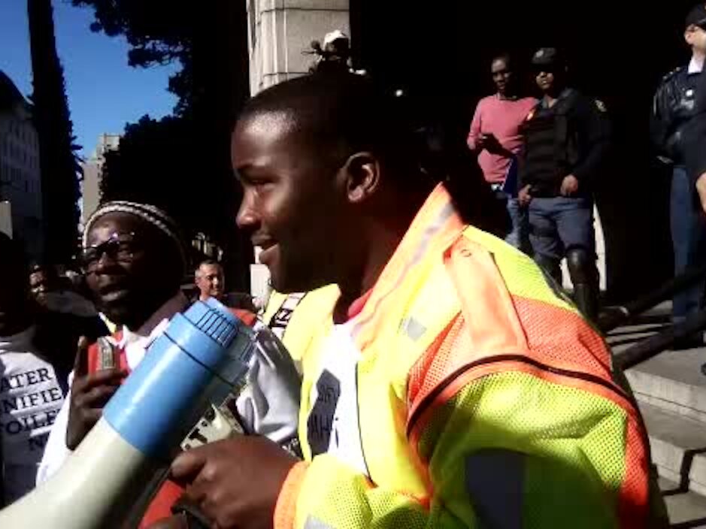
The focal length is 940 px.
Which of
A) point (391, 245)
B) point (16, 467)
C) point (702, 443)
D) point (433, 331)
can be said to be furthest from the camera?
point (702, 443)

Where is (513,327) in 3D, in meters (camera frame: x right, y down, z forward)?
(0.19, 0.07, 1.09)

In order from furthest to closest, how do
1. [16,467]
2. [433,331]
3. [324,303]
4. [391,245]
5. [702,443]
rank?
[702,443] → [16,467] → [324,303] → [391,245] → [433,331]

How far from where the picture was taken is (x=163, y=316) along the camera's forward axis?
2749mm

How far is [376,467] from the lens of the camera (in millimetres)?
1189

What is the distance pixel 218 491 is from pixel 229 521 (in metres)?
0.04

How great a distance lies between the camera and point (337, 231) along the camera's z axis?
1371 millimetres

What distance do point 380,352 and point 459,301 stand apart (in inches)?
6.3

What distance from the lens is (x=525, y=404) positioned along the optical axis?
1.03 metres

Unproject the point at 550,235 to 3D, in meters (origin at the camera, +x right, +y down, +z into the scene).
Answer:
(1.29, -0.19, 6.10)

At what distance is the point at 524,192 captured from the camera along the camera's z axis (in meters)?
6.01

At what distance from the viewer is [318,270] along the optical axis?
1.39 metres

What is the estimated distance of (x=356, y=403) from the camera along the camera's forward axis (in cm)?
128

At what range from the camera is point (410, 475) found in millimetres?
1161

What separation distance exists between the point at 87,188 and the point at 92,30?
130 ft

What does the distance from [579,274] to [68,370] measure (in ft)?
10.9

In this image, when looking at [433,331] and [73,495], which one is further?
[433,331]

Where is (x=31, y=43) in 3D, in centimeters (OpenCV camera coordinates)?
(-535, -369, 1563)

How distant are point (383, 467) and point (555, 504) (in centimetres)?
26

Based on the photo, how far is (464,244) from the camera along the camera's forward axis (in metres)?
1.28

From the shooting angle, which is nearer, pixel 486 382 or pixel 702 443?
pixel 486 382

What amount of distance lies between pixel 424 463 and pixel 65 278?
10188 millimetres

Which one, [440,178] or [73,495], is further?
[440,178]
